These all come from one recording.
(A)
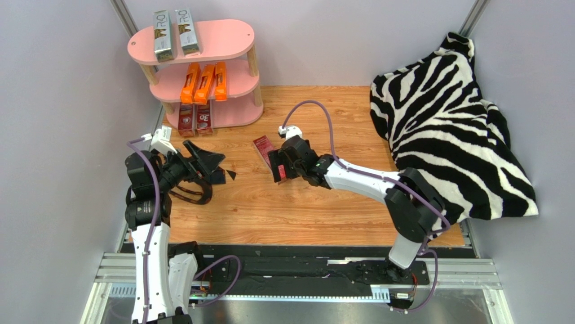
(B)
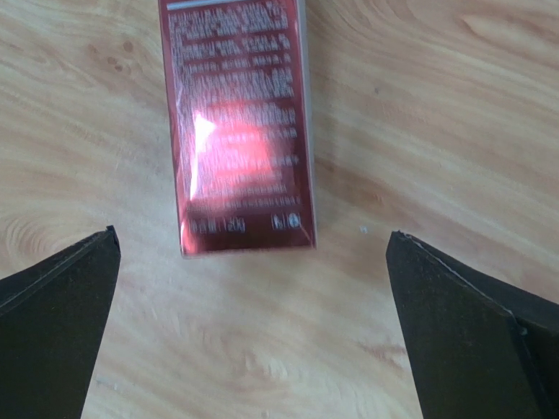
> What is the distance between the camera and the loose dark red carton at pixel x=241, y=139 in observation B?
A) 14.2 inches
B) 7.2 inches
B) 7.2 inches
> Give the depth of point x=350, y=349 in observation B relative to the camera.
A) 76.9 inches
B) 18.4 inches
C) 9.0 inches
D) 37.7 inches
C) 9.0 inches
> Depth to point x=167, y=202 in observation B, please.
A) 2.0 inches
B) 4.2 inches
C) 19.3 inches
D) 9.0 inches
D) 9.0 inches
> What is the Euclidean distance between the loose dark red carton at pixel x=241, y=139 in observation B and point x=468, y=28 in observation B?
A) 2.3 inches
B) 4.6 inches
B) 4.6 inches
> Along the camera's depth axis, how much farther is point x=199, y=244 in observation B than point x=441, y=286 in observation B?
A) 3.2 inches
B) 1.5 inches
A) 3.2 inches
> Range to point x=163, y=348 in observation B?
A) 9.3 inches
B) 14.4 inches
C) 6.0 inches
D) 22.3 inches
A) 9.3 inches
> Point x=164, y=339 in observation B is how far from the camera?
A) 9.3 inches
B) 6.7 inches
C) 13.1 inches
A) 9.3 inches
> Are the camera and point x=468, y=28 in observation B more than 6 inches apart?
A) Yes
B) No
A) Yes
